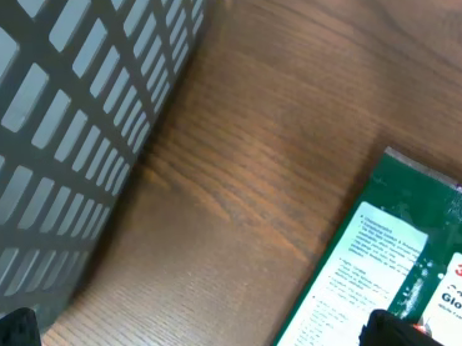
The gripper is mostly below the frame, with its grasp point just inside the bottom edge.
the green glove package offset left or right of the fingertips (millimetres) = right by 168
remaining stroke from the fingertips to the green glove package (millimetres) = 161
